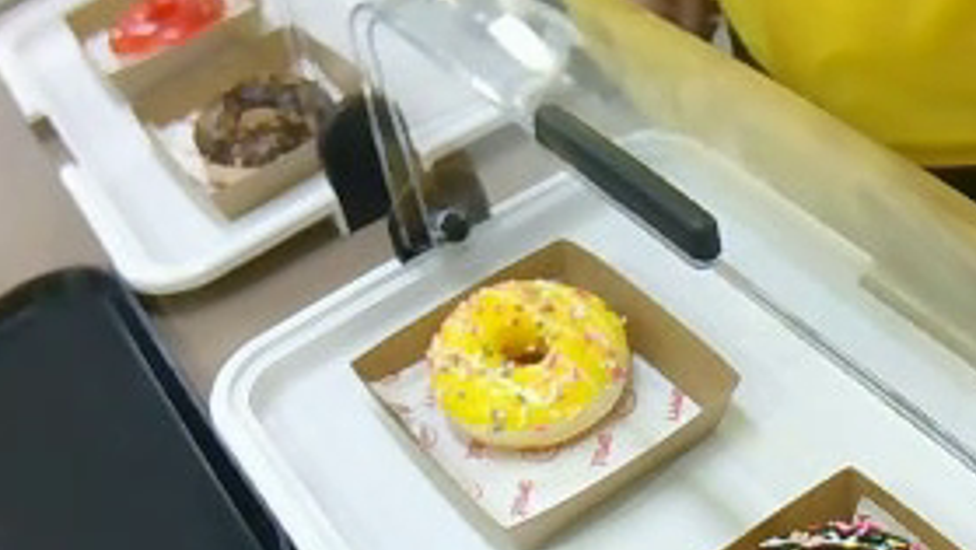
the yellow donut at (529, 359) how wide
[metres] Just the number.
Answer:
0.093
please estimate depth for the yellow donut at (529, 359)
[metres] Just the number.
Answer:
0.594
